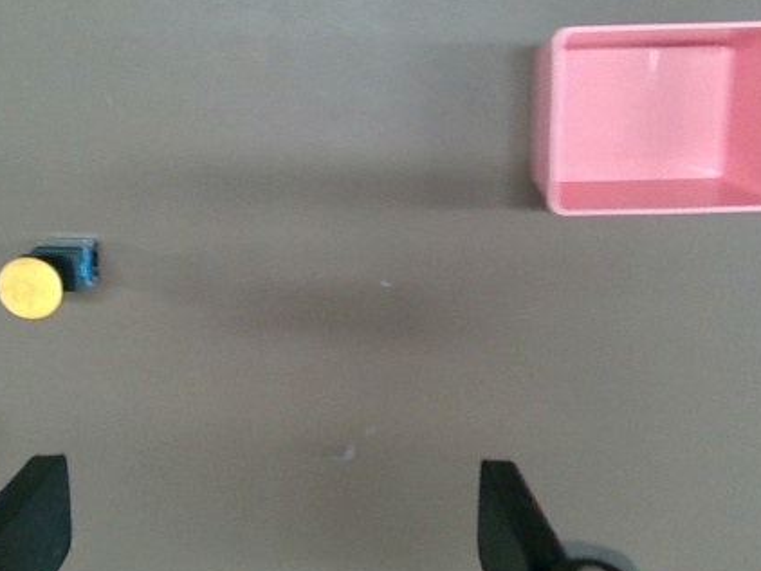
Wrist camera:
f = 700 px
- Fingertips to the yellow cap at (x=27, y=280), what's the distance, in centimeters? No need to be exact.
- Approximately 31 cm.
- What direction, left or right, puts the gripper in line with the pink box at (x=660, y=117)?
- Right.
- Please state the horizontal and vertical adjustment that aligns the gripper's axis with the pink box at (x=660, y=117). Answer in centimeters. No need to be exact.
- Right 24 cm and up 10 cm.
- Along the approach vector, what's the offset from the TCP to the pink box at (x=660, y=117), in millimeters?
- Approximately 317 mm.
